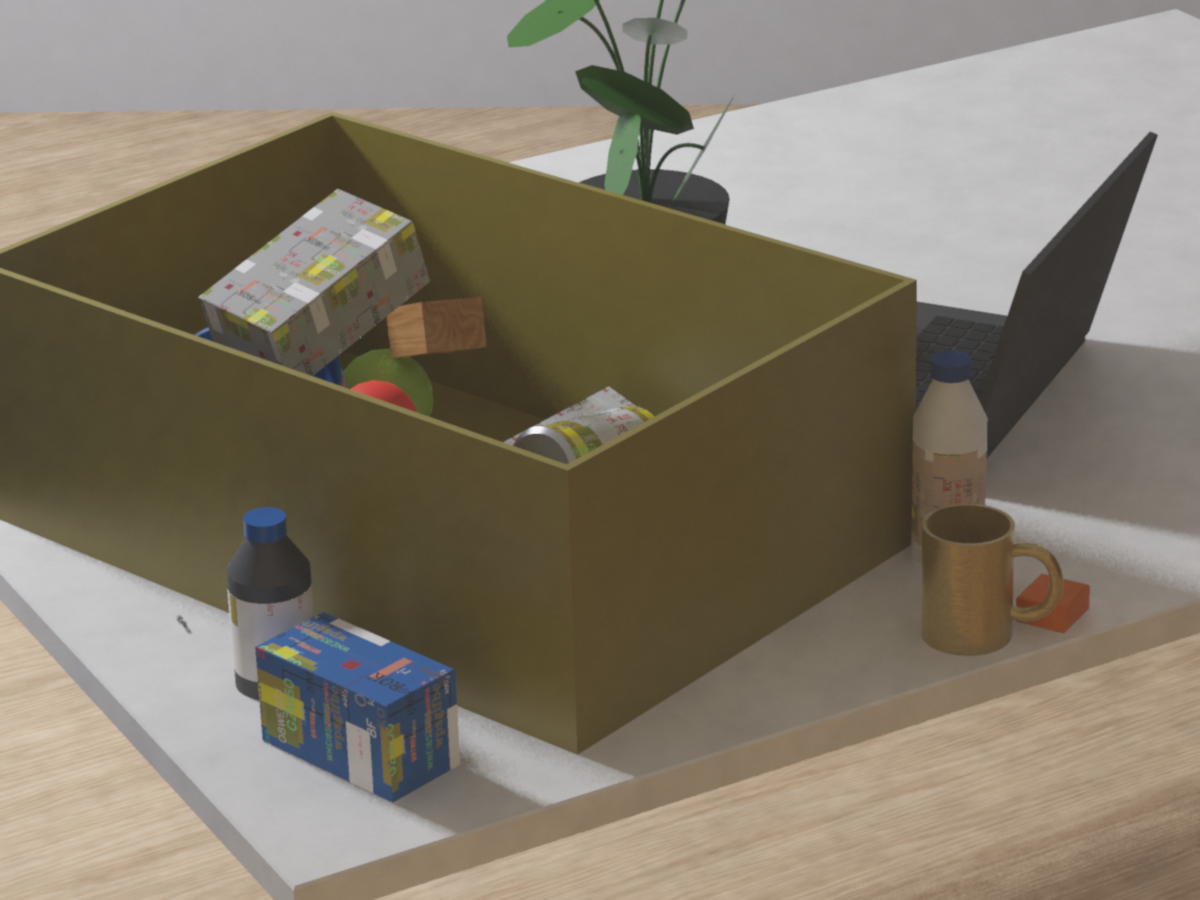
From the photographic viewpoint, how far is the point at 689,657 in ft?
8.609

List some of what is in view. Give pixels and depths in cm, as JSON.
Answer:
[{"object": "block", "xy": [436, 327], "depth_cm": 290.4}]

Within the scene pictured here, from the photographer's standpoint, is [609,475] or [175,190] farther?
[175,190]

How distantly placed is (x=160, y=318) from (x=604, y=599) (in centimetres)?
61.2

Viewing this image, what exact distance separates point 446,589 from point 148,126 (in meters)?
3.142

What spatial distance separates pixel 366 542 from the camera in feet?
8.581

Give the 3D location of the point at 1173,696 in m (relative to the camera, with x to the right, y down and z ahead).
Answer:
(0.618, 0.266, 3.961)

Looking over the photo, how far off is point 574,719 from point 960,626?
0.305 meters

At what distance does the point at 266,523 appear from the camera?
8.488 ft

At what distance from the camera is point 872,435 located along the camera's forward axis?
2.735 meters

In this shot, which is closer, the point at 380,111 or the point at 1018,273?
the point at 1018,273

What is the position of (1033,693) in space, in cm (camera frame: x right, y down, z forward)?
(46.9, 26.3, 397.4)

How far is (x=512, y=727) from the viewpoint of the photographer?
2583 millimetres

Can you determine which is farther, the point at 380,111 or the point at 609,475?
the point at 380,111

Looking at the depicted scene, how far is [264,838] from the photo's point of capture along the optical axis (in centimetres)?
246.1

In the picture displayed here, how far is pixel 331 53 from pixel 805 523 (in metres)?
3.045

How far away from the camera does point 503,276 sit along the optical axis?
3.004 meters

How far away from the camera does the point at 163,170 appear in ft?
17.846
